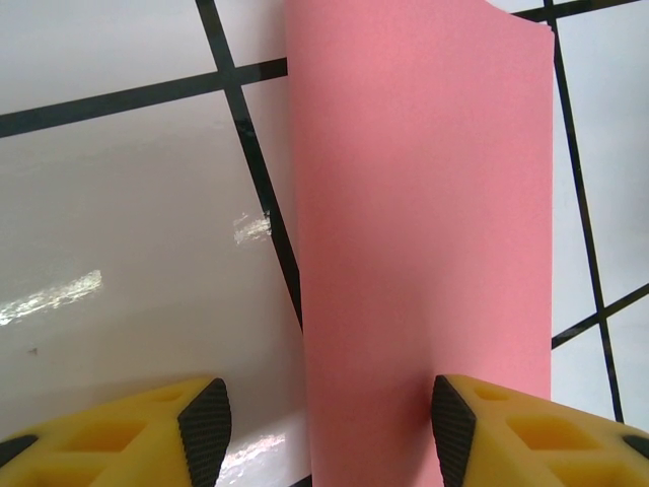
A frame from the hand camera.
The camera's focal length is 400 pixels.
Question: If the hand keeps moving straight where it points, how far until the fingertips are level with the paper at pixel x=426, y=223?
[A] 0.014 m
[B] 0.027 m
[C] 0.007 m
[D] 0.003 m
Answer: [B] 0.027 m

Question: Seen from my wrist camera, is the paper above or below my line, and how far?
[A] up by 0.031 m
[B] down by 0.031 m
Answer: [A] up by 0.031 m

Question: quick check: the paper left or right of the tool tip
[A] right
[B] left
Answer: [A] right

